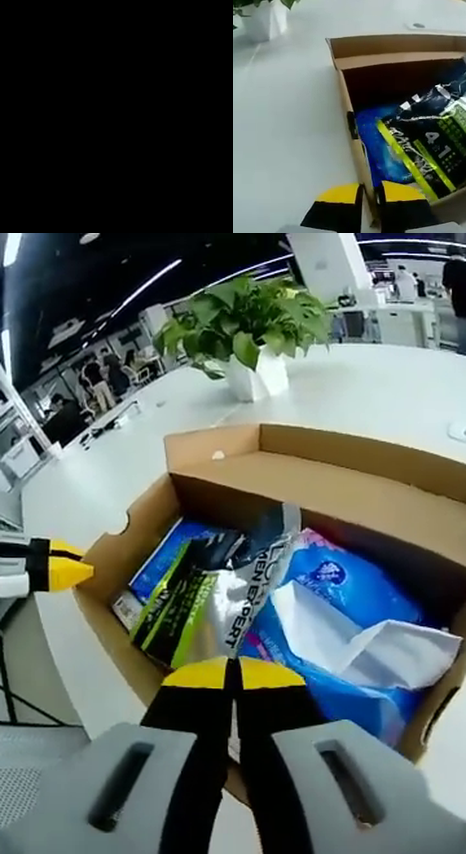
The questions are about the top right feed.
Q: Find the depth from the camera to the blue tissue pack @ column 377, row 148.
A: Approx. 0.189 m
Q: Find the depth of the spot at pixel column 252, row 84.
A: Approx. 0.332 m
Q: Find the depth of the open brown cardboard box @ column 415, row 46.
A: Approx. 0.342 m
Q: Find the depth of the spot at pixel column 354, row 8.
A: Approx. 0.621 m
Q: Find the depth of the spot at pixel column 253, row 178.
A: Approx. 0.206 m
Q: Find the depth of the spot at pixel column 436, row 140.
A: Approx. 0.177 m
